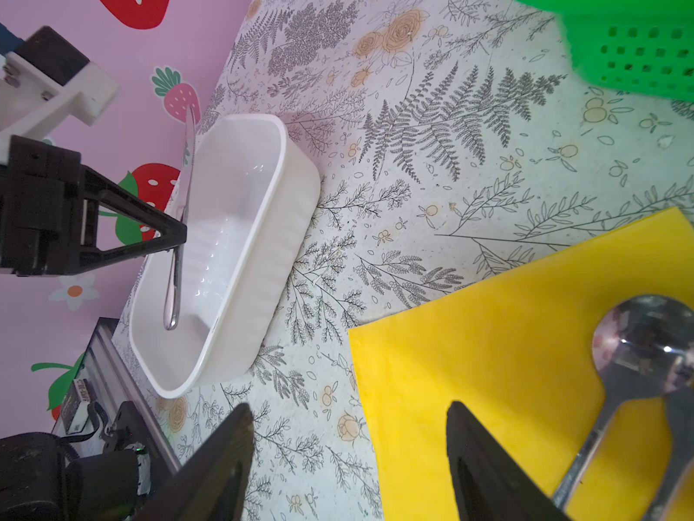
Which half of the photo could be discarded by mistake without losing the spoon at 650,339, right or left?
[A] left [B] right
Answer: A
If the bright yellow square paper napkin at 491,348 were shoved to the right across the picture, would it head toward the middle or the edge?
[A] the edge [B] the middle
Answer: A
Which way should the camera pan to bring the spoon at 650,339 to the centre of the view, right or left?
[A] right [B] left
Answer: A
